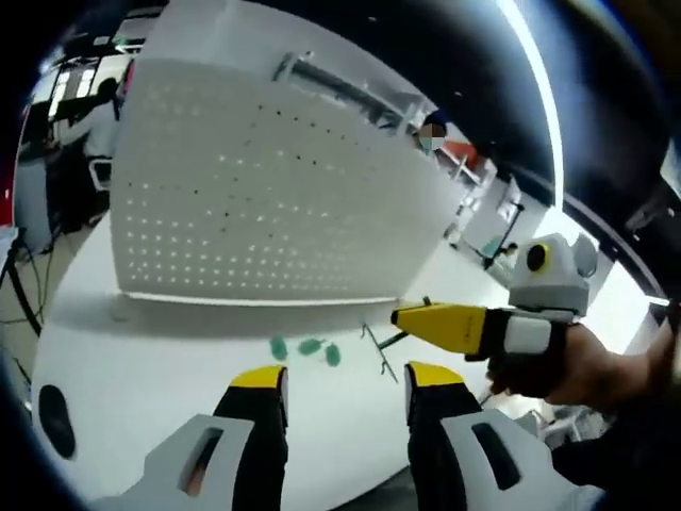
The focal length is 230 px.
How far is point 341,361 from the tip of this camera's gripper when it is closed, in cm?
29.6

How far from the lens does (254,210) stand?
0.31m

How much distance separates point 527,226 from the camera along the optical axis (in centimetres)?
394.7

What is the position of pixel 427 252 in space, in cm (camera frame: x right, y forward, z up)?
(23.2, 60.1, 2.1)

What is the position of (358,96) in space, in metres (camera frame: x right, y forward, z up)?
(0.172, 2.186, 1.956)

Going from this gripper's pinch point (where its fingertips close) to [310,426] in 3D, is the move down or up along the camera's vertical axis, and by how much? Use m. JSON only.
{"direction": "down", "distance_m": 0.184}

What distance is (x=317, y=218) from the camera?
1.215 feet

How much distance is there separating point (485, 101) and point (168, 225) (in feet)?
11.78

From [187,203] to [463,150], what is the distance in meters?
4.74

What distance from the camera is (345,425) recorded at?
0.28m

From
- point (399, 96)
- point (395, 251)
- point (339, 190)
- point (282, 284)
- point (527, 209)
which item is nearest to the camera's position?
point (339, 190)

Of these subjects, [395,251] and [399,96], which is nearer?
[395,251]

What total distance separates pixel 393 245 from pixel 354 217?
0.474ft

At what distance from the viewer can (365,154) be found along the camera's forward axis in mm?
336

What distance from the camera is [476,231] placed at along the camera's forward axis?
4632 millimetres

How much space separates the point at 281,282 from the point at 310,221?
0.13 meters

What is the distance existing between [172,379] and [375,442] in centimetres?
31.0

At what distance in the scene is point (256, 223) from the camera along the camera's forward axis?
32.2 cm

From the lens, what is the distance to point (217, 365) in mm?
273

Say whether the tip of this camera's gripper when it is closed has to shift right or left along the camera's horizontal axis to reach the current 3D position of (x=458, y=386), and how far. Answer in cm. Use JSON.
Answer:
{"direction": "right", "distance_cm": 4.9}

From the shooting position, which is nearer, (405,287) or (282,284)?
(282,284)

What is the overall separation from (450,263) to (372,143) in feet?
4.05

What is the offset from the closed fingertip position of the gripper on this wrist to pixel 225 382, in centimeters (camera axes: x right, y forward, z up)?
(-16.6, 13.2, -12.3)

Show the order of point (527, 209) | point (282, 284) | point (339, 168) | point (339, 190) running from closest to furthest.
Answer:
1. point (339, 168)
2. point (339, 190)
3. point (282, 284)
4. point (527, 209)

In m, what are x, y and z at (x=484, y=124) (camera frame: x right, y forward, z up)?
(2.303, 2.665, 2.226)

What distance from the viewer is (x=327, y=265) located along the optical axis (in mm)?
445
